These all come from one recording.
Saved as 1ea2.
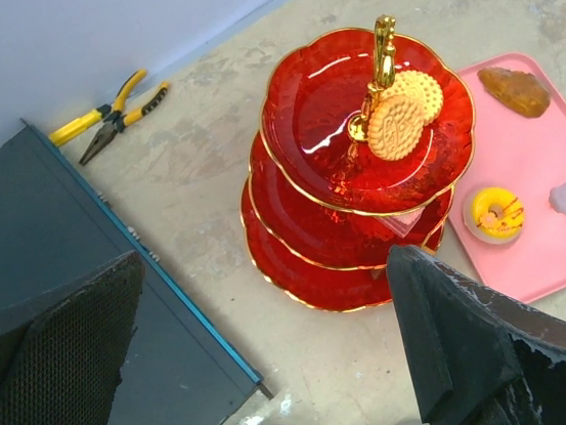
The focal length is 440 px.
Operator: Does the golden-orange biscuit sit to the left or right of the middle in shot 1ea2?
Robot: right
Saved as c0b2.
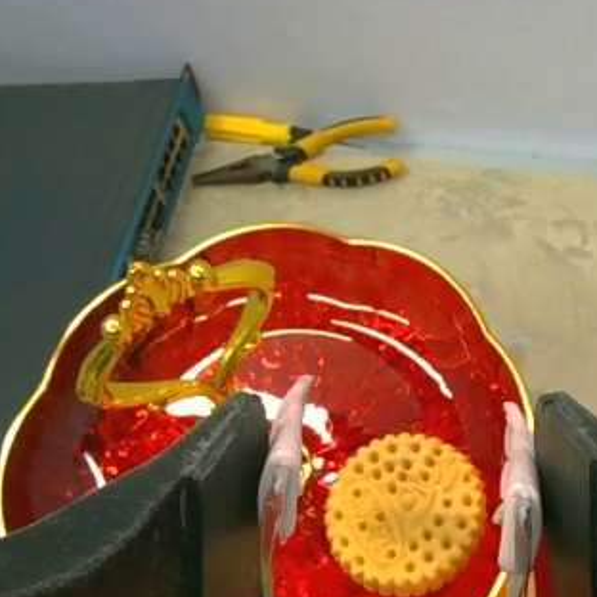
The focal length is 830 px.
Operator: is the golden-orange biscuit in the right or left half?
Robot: right
